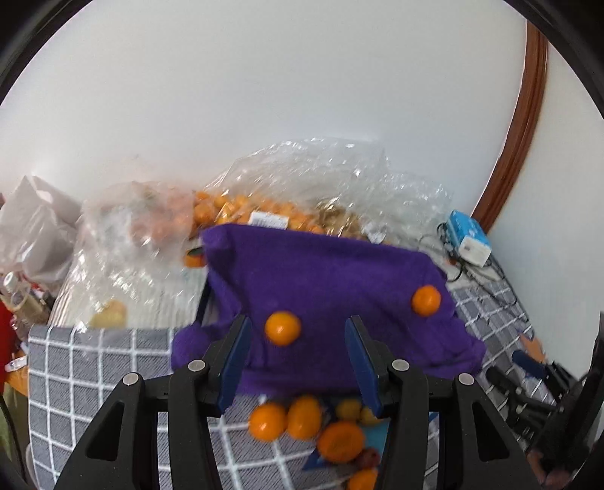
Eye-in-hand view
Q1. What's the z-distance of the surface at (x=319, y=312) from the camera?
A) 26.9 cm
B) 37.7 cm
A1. A

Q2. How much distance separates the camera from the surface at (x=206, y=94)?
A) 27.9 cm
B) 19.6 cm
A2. A

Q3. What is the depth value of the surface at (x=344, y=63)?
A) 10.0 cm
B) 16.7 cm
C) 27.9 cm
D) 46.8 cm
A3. C

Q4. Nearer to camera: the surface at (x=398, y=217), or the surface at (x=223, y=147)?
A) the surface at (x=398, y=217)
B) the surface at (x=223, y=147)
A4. B

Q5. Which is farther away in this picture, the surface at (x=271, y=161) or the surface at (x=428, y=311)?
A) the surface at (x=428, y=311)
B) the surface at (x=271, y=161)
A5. B

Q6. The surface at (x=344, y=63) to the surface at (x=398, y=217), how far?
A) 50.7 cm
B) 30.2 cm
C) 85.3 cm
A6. B

